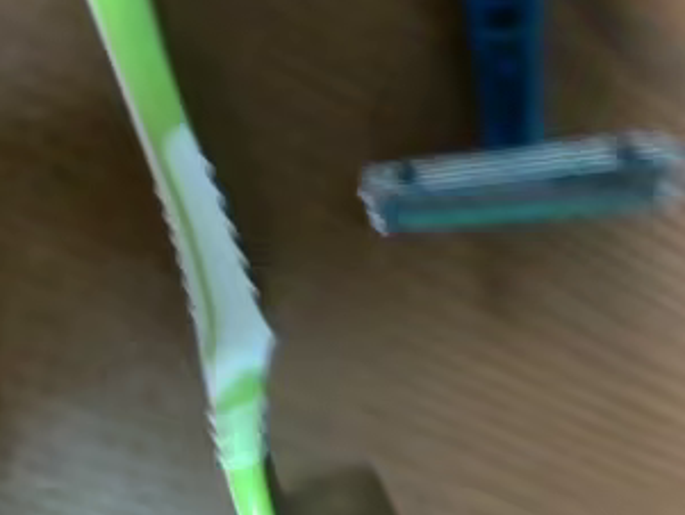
Checking: how far is the blue razor at (x=506, y=133) from my camera right now in millimetres?
123 mm
Estimate depth: the spot at (x=360, y=491). Use millimetres.
131 mm
Now determine: the spot at (x=201, y=35) or the spot at (x=520, y=443), which is farther from the camera?
the spot at (x=520, y=443)
Guess how far the spot at (x=135, y=500) is from the lens. Use millimetres.
119 mm
Measure how far the spot at (x=463, y=479) and the spot at (x=201, y=35) are from each other. Use millimetres.
90 mm
